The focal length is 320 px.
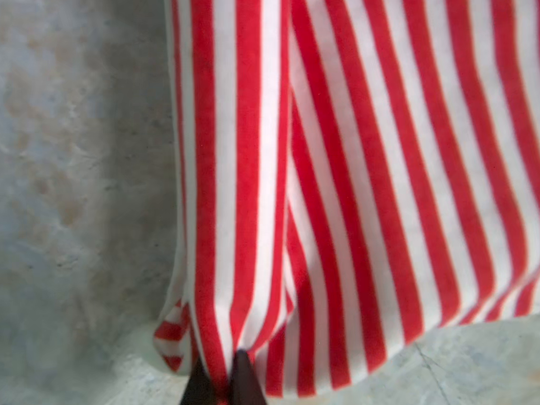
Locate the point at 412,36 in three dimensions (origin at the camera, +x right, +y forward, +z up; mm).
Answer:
(42, 99, 47)

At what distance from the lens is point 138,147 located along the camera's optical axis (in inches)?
3.74

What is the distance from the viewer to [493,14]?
104 millimetres

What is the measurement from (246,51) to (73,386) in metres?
0.12

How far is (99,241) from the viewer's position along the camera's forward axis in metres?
0.10

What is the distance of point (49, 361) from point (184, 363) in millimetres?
47

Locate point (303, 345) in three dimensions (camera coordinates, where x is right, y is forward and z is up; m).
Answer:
(0.011, 0.124, -0.048)

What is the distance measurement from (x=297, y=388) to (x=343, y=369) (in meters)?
0.02

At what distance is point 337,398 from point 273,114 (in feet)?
0.41

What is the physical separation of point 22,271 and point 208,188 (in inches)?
2.62

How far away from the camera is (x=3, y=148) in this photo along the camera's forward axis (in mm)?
81

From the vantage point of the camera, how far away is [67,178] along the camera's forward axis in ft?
0.29

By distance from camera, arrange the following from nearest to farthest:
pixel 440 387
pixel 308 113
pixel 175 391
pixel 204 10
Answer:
pixel 204 10
pixel 308 113
pixel 175 391
pixel 440 387

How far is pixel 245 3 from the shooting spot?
0.07 metres

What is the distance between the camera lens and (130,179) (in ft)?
0.32

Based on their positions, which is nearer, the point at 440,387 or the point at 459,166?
the point at 459,166

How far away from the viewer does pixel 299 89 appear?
9.6 centimetres

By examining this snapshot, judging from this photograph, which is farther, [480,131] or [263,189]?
[480,131]

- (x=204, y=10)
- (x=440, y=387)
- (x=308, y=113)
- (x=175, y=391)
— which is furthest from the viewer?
(x=440, y=387)

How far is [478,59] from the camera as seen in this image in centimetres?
10.7

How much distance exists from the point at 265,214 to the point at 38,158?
2.74 inches

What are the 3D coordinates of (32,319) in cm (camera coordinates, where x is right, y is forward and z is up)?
(-7.8, 9.6, -3.6)
